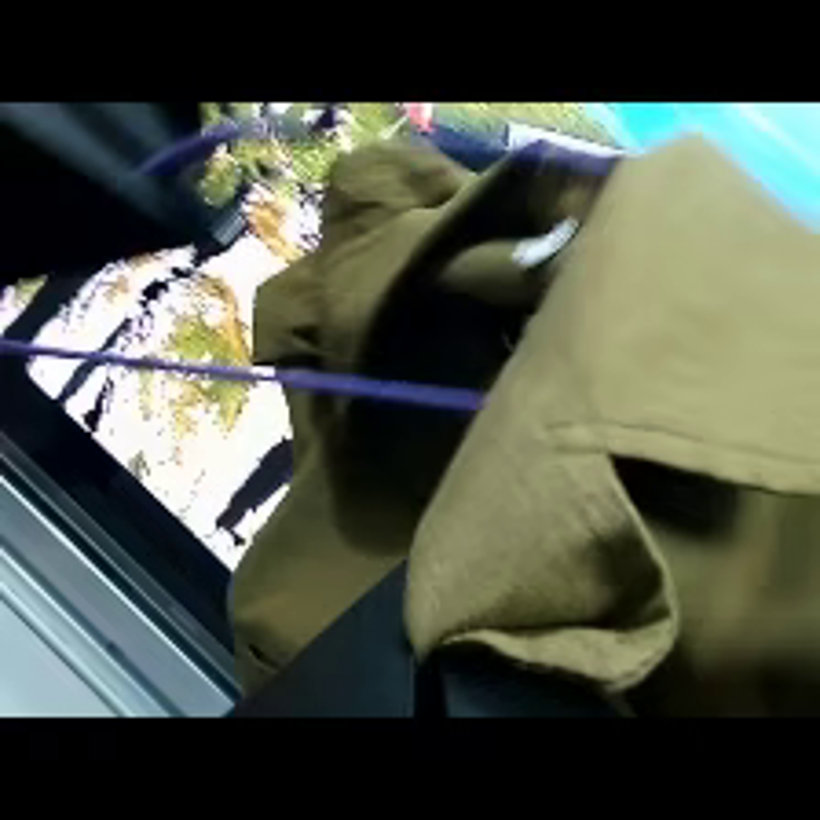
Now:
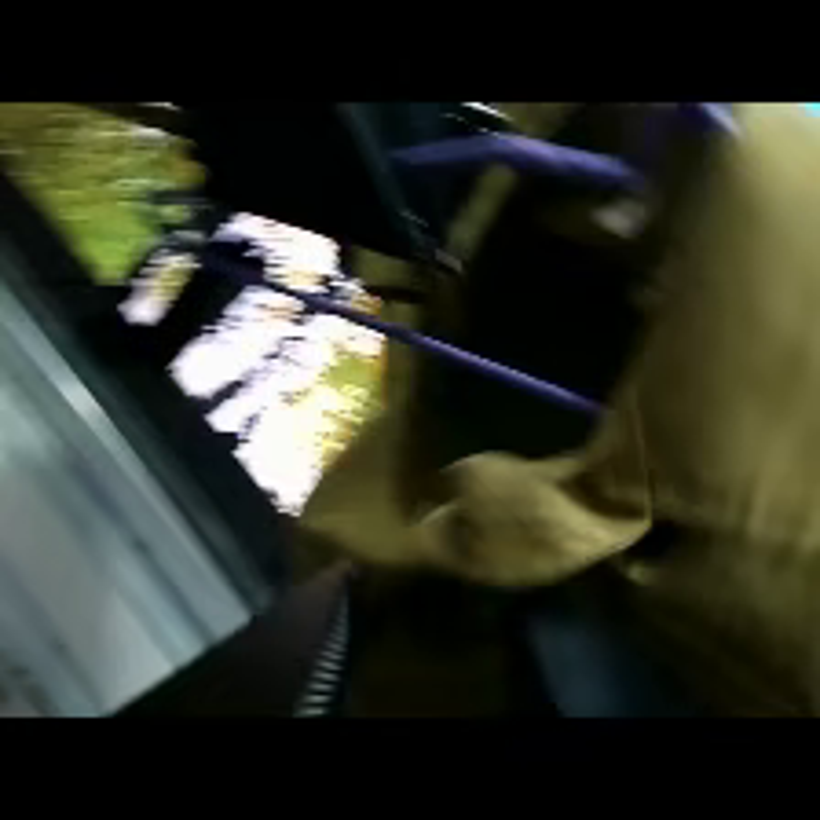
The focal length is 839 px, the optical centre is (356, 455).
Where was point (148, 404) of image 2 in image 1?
[87, 496]
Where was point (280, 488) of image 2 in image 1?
[230, 552]
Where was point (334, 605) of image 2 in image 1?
on the gripper
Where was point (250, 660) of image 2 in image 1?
on the gripper
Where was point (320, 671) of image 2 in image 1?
on the gripper
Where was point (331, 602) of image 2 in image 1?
on the gripper
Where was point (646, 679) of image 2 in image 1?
on the gripper
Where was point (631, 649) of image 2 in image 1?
on the gripper
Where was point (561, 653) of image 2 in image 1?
on the gripper
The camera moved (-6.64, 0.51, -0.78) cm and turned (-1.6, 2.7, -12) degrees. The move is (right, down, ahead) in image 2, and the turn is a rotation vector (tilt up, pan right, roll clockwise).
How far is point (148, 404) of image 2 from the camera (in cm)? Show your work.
In image 1: (87, 496)
Lens distortion: small
Corrected for the turn = (87, 496) rotated by (1.6, -2.7, 12) degrees = (43, 411)
Disparity in x = 43 - 148 = -105 px
Pixels from centre = 43 - 356 = -313 px
Depth = (focal length × move right - pixels from centre × move ahead) / disparity = (839 × (-6.64) - (-313) × (-0.78)) / (-105) = (-5570.96 - 244.14) / (-105) = -5815.1 / (-105) = 55.4 cm
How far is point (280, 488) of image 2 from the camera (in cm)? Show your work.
In image 1: (230, 552)
Lens distortion: small
Corrected for the turn = (230, 552) rotated by (1.6, -2.7, 12) degrees = (175, 497)
Disparity in x = 175 - 280 = -105 px
Pixels from centre = 175 - 356 = -181 px
Depth = (focal length × move right - pixels from centre × move ahead) / disparity = (839 × (-6.64) - (-181) × (-0.78)) / (-105) = (-5570.96 - 141.18) / (-105) = -5712.14 / (-105) = 54.4 cm
